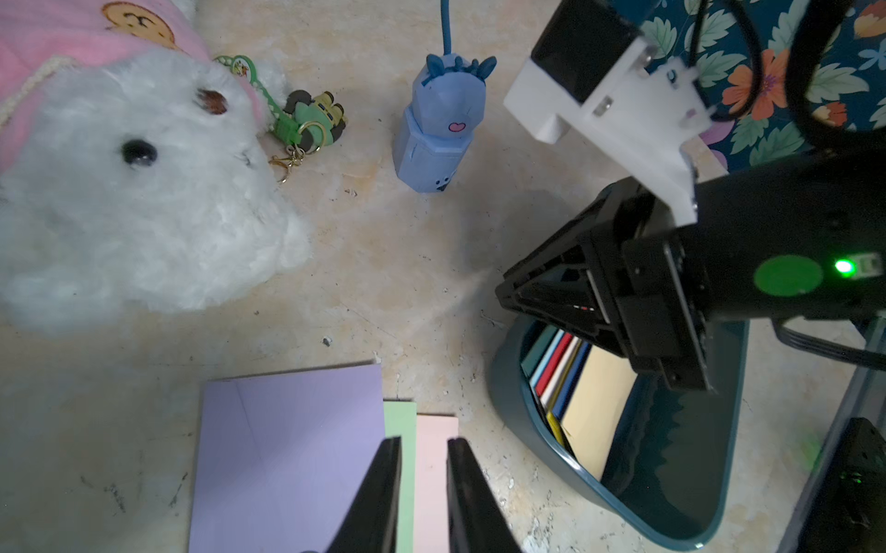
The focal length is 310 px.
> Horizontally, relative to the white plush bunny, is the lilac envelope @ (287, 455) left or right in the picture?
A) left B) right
B)
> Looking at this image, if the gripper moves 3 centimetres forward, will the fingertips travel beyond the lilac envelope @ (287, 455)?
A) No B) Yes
A)
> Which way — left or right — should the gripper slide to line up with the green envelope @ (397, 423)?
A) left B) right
A)
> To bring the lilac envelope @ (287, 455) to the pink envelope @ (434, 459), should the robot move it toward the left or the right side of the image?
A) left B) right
B)
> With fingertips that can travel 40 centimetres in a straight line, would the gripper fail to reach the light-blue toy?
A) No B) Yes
A)
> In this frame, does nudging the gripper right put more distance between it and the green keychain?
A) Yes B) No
A)
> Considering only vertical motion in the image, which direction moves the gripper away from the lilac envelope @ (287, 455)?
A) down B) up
B)
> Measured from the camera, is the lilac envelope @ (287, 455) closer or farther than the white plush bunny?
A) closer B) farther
B)
